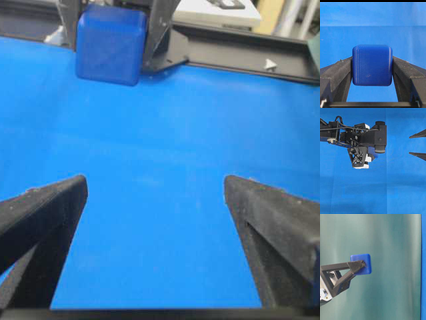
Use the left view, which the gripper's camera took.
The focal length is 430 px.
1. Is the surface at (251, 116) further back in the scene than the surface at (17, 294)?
Yes.
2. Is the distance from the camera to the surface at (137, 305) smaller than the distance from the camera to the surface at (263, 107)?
Yes.
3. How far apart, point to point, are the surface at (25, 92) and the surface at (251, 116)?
351 mm.
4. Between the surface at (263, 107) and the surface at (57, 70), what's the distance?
343 mm.
